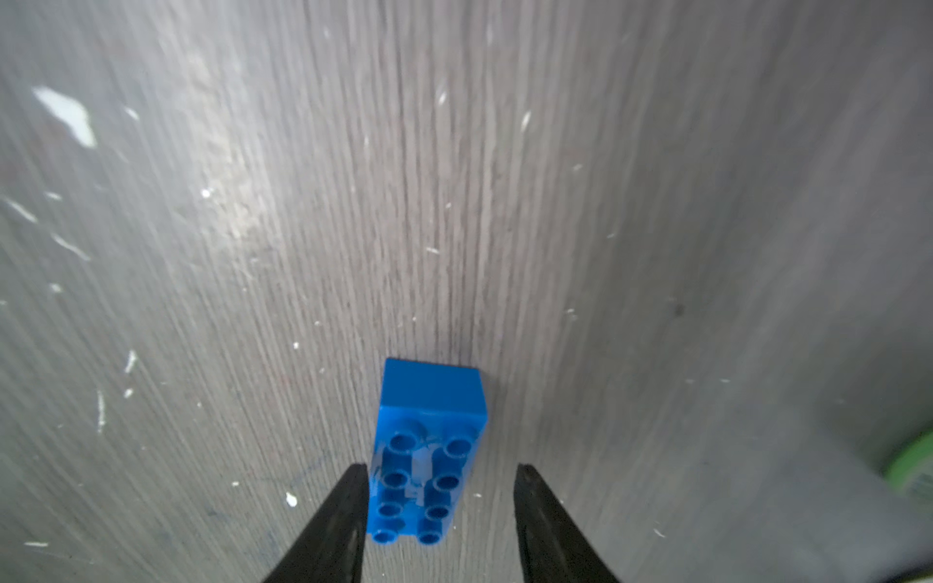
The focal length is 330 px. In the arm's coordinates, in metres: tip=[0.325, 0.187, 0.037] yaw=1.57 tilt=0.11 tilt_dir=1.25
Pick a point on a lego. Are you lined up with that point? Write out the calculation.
Lego: at (432, 402)
Spot straight below the gripper: (454, 468)
Offset right in the image: about -0.006 m
Offset up in the image: about 0.020 m
Image right, in the arm's axes = (cos(yaw), sin(yaw)) = (cos(1.57), sin(1.57)) = (0.001, 1.000)
Image up, in the arm's axes = (-sin(yaw), cos(yaw)) = (-1.000, 0.001)
Move = offset right * image right + offset up * image up = -0.006 * (0.001, 1.000) + 0.020 * (-1.000, 0.001) = (-0.020, -0.006) m
Target = tip + move = (0.325, 0.187) + (-0.020, -0.006) = (0.305, 0.181) m
Distance to move = sqrt((-0.020)^2 + (-0.006)^2) = 0.021 m
Lined up (within 0.02 m)? 0.021 >= 0.02, so no
